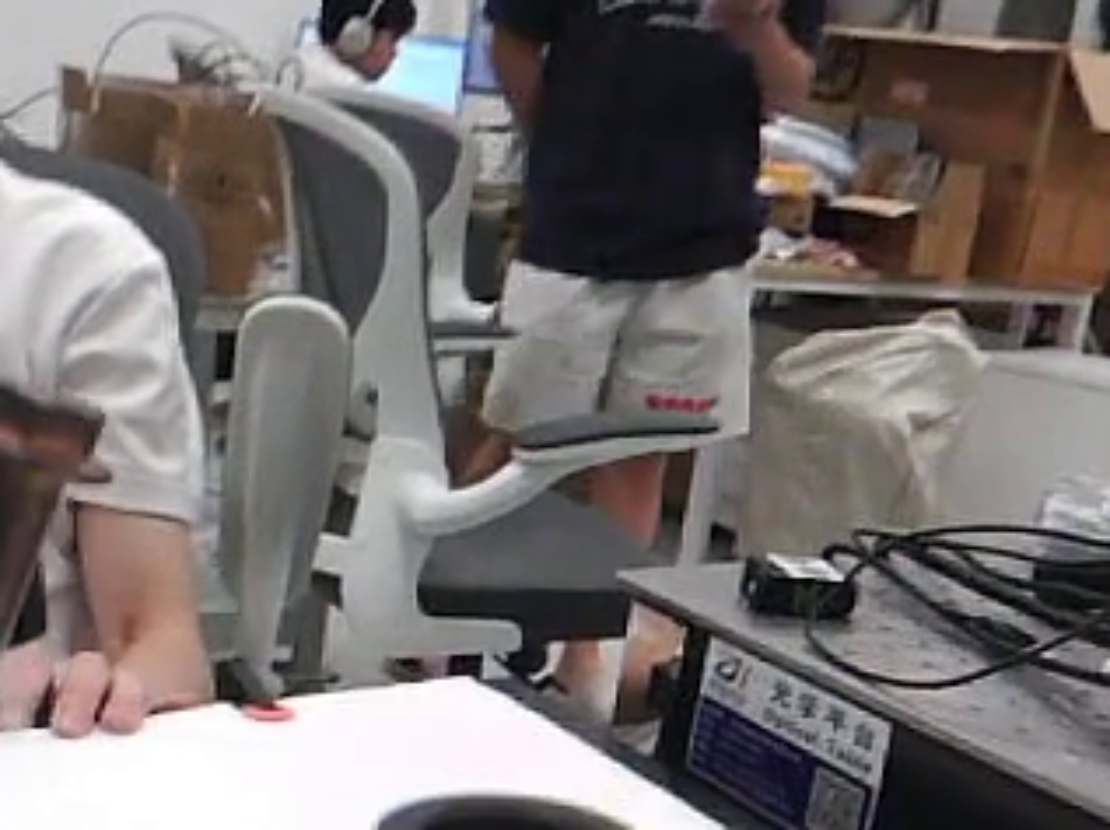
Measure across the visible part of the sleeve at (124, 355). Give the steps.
Real size ~ 13.5 cm
Opposite edges: (114, 267), (143, 513)
Apparent size = sqrt((143 - 114)**2 + (513 - 267)**2) = 248 px
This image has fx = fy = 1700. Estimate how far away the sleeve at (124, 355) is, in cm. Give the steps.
Depth = focal length * real size / apparent size = 1700 * 13.5 / 248 = 92.5 cm
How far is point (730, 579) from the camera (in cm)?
85.2
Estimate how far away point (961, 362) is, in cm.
327.6
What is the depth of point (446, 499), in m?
1.905
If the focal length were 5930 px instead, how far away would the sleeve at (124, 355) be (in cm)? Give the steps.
Depth = focal length * real size / apparent size = 5930 * 13.5 / 248 = 322.8 cm
